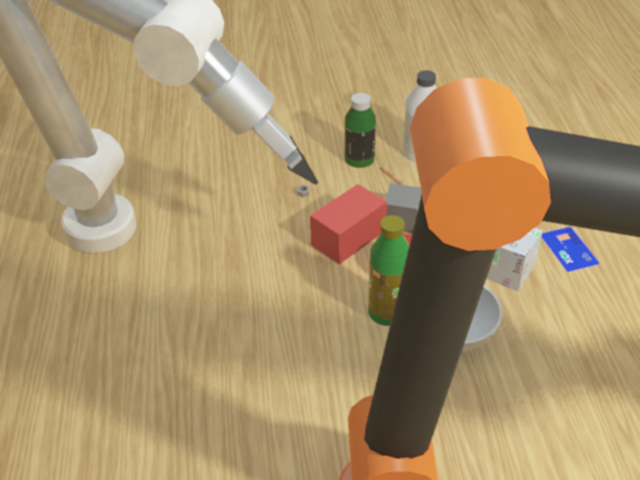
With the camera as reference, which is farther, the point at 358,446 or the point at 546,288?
the point at 546,288

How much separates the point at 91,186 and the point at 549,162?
75.8cm

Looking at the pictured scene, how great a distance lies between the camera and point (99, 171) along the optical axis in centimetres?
119.2

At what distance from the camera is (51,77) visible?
111.3 cm

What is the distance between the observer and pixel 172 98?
157.4cm

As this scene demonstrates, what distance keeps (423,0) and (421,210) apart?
50.82 inches

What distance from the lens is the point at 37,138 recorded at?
148.8 cm

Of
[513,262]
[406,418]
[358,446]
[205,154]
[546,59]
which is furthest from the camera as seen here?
[546,59]

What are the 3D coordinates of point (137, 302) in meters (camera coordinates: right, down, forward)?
(-0.258, 0.088, 1.199)

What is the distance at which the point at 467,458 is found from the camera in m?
1.007

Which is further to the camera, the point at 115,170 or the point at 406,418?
the point at 115,170

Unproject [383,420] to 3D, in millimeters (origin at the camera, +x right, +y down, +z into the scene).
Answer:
(61, 173, 811)

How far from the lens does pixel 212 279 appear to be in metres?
1.230

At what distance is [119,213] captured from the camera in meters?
1.286

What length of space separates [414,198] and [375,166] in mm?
160

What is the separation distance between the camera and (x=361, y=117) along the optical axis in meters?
1.352

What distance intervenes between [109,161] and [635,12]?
3.865ft
